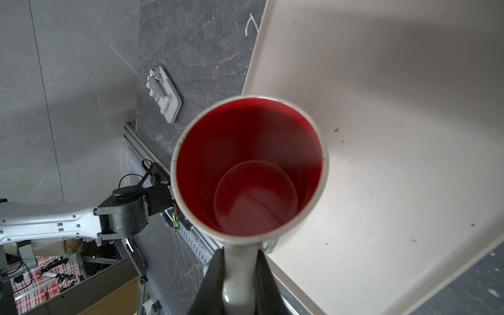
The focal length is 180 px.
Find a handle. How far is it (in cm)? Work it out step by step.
Pixel: (240, 256)
Edge pixels: (224, 278), (253, 280)
Span in pixels = √((253 - 224)² + (280 - 278)²) = 29 px
Real span ≈ 1.2 cm
Depth = focal length · real span / span in pixels = 180 · 1.2 / 29 = 7.4 cm
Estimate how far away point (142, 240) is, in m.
0.647
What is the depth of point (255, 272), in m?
0.079
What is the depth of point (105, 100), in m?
0.531
